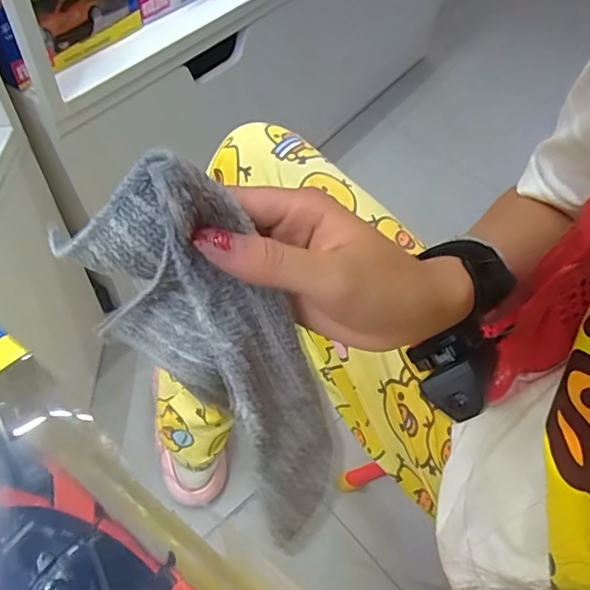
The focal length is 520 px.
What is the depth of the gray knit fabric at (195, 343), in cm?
24.9
